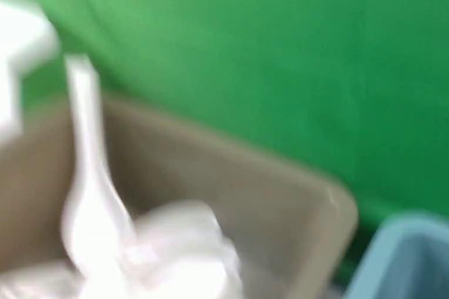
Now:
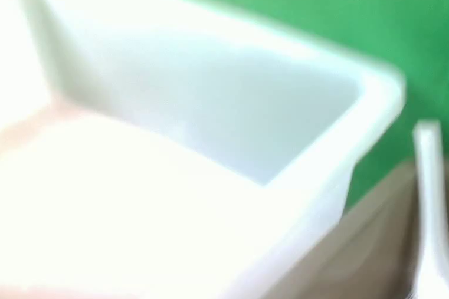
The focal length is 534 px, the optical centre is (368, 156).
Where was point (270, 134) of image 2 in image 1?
out of view
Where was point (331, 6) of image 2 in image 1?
out of view
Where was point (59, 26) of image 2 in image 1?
out of view
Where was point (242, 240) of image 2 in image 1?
out of view
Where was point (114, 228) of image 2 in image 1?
out of view
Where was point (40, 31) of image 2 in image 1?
out of view
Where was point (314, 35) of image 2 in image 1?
out of view
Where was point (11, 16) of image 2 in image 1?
out of view
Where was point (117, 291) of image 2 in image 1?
out of view
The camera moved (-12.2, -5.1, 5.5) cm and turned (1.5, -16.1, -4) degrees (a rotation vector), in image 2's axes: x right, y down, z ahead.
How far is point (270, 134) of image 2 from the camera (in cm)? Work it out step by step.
In image 1: out of view, so can't triangulate
Depth ~ 43.8 cm
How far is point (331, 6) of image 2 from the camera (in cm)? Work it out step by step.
In image 1: out of view, so can't triangulate
Depth ~ 38.5 cm
